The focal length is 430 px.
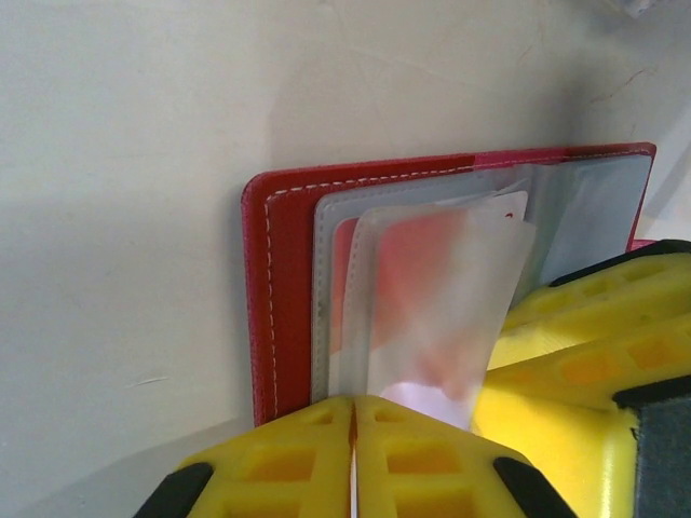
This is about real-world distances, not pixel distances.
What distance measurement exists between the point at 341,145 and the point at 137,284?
4.3 cm

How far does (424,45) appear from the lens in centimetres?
8.4

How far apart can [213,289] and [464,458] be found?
0.160 ft

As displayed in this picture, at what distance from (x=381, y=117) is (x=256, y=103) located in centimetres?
2.6

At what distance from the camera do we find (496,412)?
97 mm

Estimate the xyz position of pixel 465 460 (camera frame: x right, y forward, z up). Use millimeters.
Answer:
(18, 64, -31)

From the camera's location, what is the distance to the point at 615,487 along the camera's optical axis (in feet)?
0.244

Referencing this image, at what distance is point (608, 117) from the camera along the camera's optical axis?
13.7 centimetres

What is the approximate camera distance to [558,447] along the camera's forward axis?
0.082m

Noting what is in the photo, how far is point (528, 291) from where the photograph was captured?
0.133 m

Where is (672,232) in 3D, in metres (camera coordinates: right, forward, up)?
(0.165, 0.212, 0.013)

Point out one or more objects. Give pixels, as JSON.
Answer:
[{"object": "clear sleeve", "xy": [432, 313]}]

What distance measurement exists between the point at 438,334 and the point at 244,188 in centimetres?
6.2

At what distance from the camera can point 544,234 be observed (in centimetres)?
13.1

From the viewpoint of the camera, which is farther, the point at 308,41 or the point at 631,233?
the point at 631,233

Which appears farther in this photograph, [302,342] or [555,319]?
[555,319]

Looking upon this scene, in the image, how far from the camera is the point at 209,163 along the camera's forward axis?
6.6cm

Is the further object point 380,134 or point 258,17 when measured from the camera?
point 380,134
